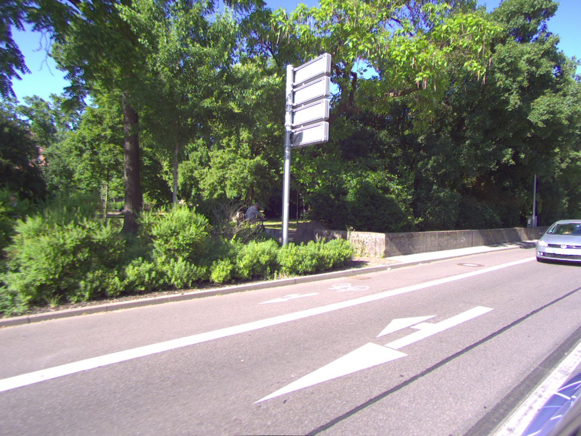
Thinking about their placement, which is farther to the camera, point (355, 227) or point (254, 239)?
point (355, 227)

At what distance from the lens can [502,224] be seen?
2235 centimetres

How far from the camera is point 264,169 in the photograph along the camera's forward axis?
25840 mm

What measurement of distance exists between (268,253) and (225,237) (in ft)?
3.54

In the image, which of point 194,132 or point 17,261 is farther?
point 194,132

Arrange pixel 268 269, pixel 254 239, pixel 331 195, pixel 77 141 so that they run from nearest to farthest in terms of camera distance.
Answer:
pixel 268 269
pixel 254 239
pixel 331 195
pixel 77 141

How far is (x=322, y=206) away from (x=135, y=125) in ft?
24.6

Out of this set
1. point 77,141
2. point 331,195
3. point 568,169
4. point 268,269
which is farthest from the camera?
point 568,169

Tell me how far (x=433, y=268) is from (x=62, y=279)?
30.1 feet

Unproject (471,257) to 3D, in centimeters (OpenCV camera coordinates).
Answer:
(648, 135, 1318)

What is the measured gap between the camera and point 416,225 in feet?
51.4

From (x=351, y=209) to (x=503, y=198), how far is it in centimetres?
1569

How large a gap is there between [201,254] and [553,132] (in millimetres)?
21348

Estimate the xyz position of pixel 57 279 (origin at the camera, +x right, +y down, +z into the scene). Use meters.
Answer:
(-3.85, 0.99, 5.83)

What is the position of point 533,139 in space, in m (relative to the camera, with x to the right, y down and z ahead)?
(13.50, -4.19, 20.54)

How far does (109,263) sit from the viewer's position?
661 centimetres

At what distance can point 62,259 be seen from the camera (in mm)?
5531

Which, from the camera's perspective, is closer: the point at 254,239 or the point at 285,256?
the point at 285,256

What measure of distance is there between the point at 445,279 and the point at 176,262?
6.25 metres

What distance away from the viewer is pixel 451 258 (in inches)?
502

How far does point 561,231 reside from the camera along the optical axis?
1287 cm

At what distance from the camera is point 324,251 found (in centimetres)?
920

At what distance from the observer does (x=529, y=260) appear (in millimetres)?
12743
